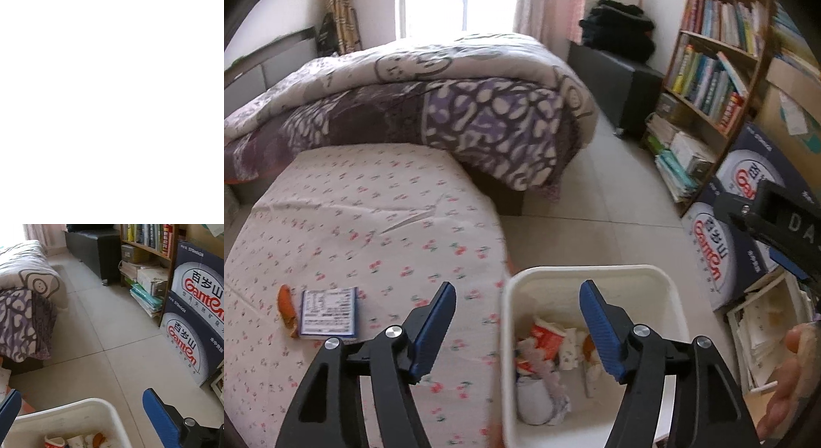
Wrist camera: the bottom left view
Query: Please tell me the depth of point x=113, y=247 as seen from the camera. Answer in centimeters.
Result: 87.4 centimeters
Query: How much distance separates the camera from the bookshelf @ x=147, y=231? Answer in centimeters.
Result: 66.5 centimeters
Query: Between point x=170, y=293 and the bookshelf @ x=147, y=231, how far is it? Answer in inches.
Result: 14.9 inches
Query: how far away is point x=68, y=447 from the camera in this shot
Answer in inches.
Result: 12.5 inches
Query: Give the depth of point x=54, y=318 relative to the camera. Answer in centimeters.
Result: 48.6 centimeters
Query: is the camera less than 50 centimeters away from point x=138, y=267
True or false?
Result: False
